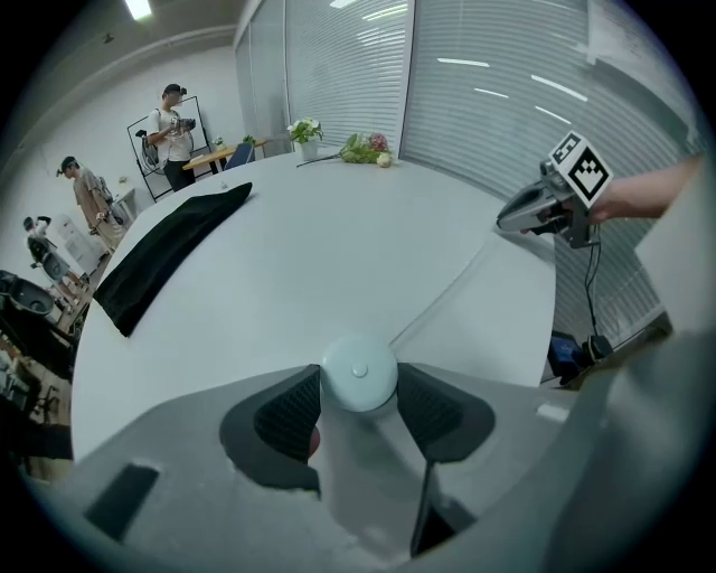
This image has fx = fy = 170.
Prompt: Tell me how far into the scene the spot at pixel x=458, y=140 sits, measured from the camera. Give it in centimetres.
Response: 40.4 cm

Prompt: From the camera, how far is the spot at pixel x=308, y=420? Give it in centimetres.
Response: 8.6 cm

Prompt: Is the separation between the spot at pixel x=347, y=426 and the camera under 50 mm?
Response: No

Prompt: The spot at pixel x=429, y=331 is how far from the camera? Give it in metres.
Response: 0.133 m

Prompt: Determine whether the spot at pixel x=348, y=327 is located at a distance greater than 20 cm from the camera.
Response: No

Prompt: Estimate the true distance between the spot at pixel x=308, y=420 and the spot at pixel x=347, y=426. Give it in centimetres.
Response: 2.5 cm

